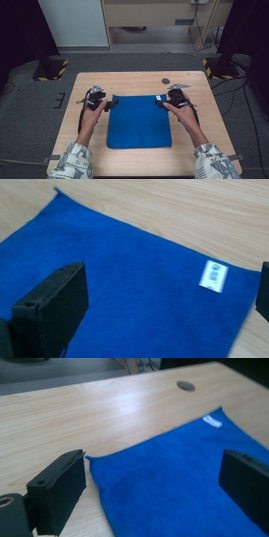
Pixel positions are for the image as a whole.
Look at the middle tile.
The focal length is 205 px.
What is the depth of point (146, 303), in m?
0.20
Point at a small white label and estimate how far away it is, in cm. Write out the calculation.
Location: (213, 275)
Edge pixels: (203, 273), (224, 279)
Apparent size = √((224 − 203)² + (279 − 273)²) = 22 px
Real size ≈ 2.1 cm
Depth = focal length × real size / apparent size = 205 × 2.1 / 22 = 19.6 cm
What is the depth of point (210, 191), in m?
0.29
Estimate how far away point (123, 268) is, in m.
0.23
